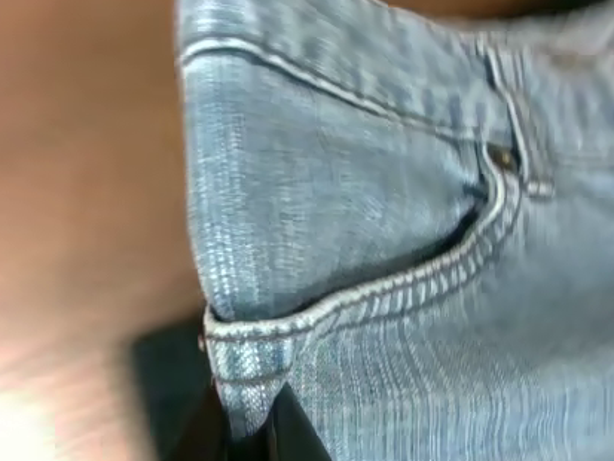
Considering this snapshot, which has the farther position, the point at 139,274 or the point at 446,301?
the point at 446,301

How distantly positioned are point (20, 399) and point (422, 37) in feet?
1.019

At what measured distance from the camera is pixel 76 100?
10.66 inches

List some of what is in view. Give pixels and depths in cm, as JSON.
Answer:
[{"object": "small rivet", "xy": [501, 158], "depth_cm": 30.1}]

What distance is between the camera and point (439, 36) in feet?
0.981

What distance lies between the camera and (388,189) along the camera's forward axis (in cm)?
28.8

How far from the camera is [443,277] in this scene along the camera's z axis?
0.287 m

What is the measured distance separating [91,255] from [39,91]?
0.350ft

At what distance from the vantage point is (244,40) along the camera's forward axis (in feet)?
0.904

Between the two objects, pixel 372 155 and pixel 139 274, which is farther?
pixel 372 155

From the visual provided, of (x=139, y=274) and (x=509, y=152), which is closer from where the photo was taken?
(x=139, y=274)

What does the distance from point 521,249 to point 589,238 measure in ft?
0.143

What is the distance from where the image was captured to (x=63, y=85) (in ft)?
0.892

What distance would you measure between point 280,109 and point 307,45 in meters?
0.042

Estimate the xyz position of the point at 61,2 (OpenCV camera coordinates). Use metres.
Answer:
(-0.152, -0.142, 0.279)

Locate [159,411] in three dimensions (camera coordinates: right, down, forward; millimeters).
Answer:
(-78, 96, 248)

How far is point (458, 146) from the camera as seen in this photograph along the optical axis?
0.298m

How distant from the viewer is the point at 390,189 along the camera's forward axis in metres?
0.288
